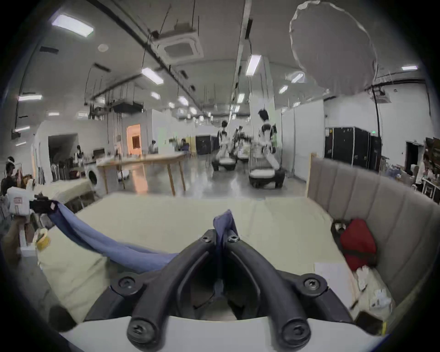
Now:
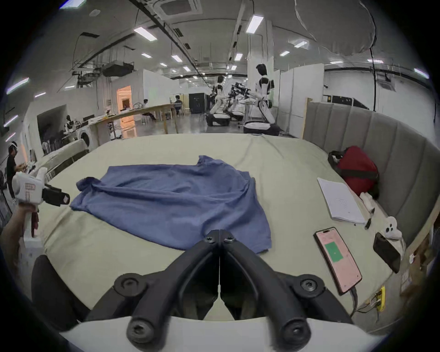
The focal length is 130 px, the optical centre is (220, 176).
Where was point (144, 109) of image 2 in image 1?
[150, 160]
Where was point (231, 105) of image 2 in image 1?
[236, 147]
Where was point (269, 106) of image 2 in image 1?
[273, 152]
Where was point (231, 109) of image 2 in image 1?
[236, 152]
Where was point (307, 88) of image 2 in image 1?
[309, 129]
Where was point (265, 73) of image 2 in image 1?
[266, 118]
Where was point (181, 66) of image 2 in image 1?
[188, 107]
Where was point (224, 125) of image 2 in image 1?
[230, 170]
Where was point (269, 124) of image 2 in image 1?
[273, 171]
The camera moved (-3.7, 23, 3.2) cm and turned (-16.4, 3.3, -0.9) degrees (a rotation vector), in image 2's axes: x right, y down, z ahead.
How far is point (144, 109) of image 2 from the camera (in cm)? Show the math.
Match in image 1: (150, 160)
Lens distortion: too large to triangulate
Depth ≈ 152.4 cm
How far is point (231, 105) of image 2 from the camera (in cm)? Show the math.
Match in image 1: (236, 147)
Lens distortion: too large to triangulate
Depth ≈ 433.2 cm
